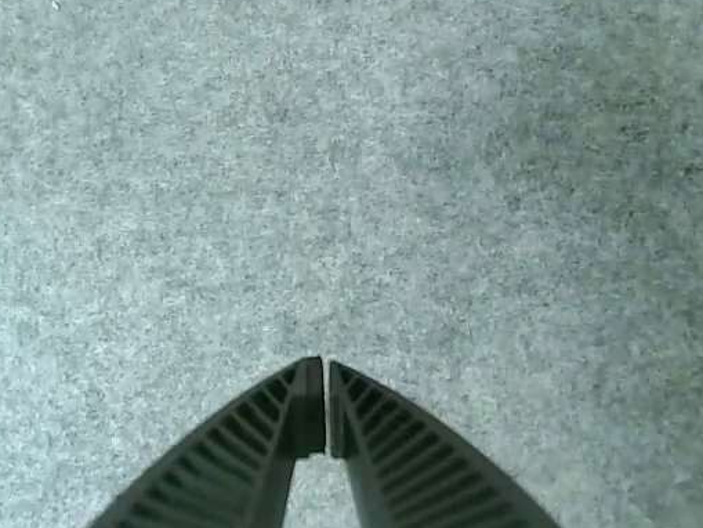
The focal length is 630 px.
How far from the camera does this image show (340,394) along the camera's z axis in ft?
0.39

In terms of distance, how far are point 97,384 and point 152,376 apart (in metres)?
0.02

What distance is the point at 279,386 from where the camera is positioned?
0.12 metres

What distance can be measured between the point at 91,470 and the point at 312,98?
0.598ft

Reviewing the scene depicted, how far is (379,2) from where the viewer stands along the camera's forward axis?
244mm

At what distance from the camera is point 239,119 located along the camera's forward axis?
252 millimetres

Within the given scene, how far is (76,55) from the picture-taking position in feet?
0.84

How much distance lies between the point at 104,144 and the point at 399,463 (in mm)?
208

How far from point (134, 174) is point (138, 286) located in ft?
0.15

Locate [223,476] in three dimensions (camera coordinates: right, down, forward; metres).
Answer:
(-0.019, 0.032, 0.095)

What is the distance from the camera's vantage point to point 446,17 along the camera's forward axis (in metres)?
0.24

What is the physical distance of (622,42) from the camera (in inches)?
9.59

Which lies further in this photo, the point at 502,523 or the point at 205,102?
the point at 205,102

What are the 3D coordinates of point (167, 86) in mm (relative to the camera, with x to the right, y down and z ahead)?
(-74, -72, 254)

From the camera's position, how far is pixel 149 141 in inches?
10.04

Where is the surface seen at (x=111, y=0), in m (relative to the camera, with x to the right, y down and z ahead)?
(-0.097, -0.107, 0.255)

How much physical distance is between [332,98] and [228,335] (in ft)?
0.34

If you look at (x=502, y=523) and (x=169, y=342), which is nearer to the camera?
(x=502, y=523)

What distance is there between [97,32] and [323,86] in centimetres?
9.6

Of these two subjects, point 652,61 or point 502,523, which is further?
point 652,61

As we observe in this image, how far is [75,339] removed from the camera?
26.3 centimetres
